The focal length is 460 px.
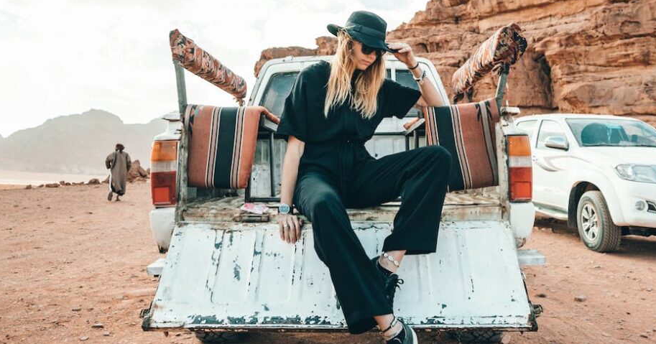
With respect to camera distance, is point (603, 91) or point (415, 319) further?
point (603, 91)

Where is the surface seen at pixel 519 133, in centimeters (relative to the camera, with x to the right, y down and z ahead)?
(112, -23, 263)

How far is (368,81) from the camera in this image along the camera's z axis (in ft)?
8.45

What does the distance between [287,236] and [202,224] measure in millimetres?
511

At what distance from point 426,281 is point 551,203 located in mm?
5050

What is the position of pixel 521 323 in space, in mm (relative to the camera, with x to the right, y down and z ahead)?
(906, 708, 2097)

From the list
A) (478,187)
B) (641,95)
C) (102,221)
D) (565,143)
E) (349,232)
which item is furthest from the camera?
(641,95)

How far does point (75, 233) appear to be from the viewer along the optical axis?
7574 mm

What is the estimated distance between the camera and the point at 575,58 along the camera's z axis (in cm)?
2356

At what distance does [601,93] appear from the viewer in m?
21.4

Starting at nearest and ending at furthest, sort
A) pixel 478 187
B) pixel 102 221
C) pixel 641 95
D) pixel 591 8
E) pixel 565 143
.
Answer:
pixel 478 187 < pixel 565 143 < pixel 102 221 < pixel 641 95 < pixel 591 8

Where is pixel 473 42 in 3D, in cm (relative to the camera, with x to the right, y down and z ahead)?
(941, -839, 2934)

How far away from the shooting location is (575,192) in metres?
6.10

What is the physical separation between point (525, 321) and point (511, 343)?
79cm

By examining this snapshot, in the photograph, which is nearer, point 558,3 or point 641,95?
point 641,95

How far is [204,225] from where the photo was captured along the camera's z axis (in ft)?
8.18

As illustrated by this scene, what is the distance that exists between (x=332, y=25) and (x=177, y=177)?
1218 millimetres

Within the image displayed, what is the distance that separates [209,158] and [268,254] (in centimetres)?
67

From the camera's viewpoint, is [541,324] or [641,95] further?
[641,95]

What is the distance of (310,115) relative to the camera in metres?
2.50

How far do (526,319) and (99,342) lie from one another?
2.51m

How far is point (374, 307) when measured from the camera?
192 cm

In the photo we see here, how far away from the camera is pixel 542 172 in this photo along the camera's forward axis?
6714 millimetres
